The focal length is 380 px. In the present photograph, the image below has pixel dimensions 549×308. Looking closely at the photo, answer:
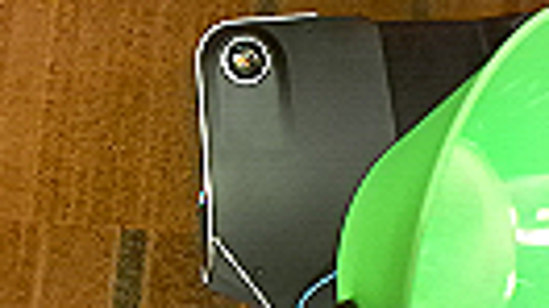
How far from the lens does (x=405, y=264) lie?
0.094 meters

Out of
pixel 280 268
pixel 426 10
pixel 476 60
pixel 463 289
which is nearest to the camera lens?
pixel 463 289

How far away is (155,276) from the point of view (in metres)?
0.699

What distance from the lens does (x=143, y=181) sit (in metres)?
0.700

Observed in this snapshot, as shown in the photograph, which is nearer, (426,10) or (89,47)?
(89,47)

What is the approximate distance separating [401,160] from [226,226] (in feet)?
1.035

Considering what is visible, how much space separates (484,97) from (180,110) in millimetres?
619

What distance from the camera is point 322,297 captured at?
41.9 centimetres

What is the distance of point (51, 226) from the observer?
684mm

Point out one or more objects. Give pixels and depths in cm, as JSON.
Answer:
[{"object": "lime green bowl", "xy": [530, 189], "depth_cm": 16.9}]

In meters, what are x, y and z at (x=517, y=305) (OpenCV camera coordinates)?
(0.114, 0.071, 0.170)

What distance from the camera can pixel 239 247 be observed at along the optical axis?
416mm

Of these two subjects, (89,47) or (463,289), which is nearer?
(463,289)

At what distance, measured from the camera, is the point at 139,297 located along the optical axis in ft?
2.283

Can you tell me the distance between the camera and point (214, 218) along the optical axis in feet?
1.360

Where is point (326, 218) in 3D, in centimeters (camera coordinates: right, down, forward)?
(6.1, 7.5, 43.6)

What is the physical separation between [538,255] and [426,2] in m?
0.755

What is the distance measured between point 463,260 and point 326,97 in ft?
0.997
